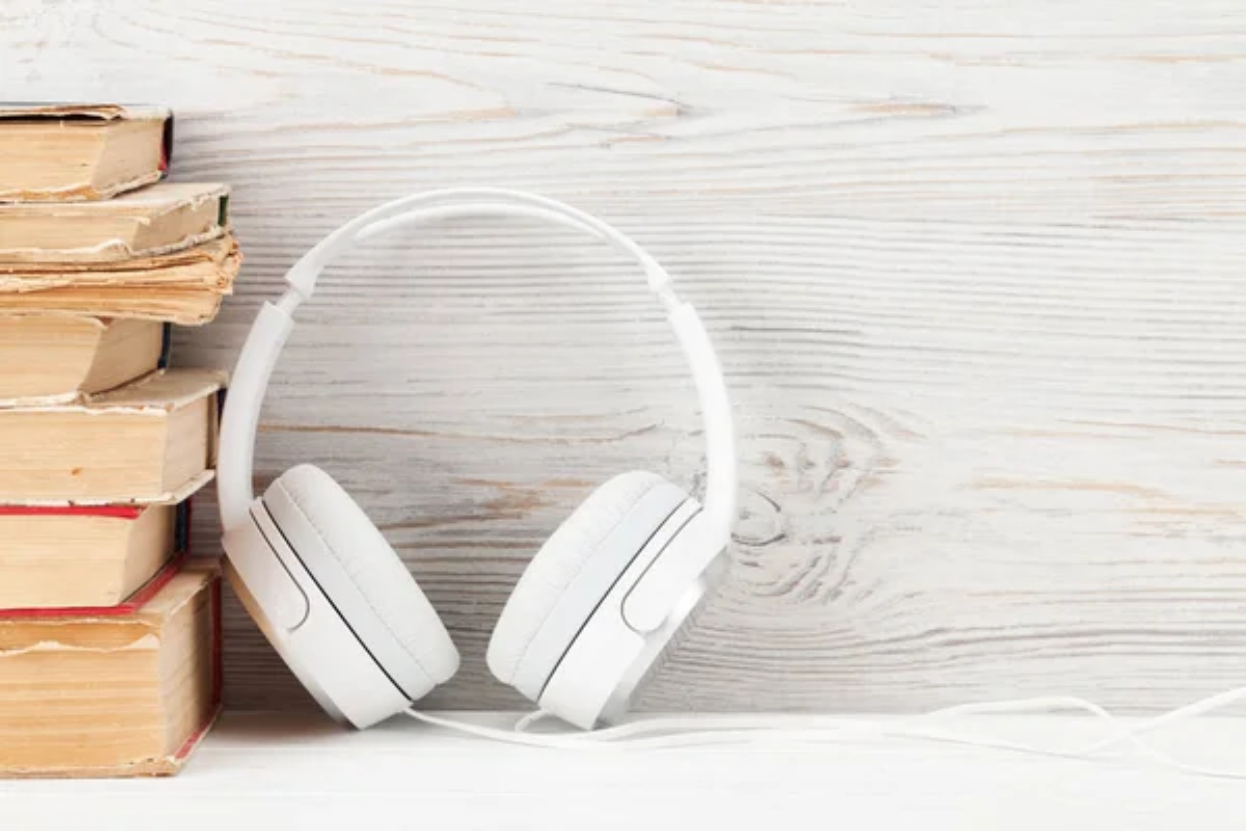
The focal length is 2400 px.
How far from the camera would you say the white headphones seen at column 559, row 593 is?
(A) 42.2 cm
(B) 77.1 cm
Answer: (B)
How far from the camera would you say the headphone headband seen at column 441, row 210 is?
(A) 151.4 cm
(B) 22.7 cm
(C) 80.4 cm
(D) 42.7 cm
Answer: (C)
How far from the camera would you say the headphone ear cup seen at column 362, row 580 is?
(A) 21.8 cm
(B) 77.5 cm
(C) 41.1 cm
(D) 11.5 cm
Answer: (B)
